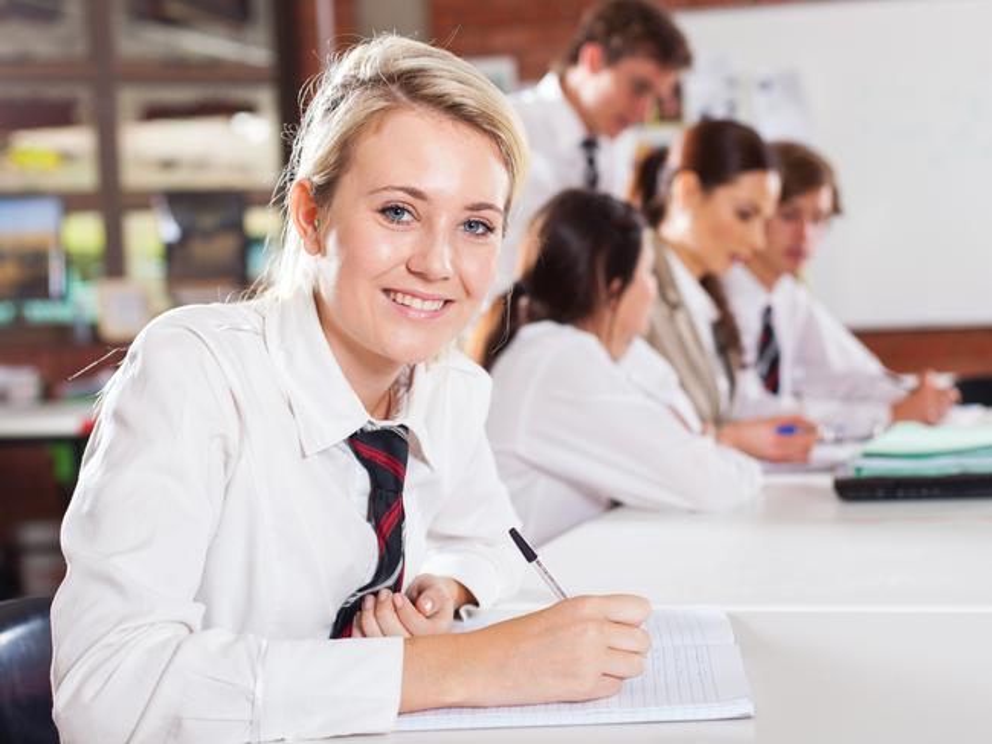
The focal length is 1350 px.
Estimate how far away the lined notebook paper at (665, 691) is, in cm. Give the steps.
Opposite edges: (396, 720), (753, 704)
True span ≈ 27.5 cm
Apparent span = sqrt((753 - 396)^2 + (720 - 704)^2) = 357 px
Depth = focal length * true span / apparent span = 1350 * 27.5 / 357 = 104.0 cm
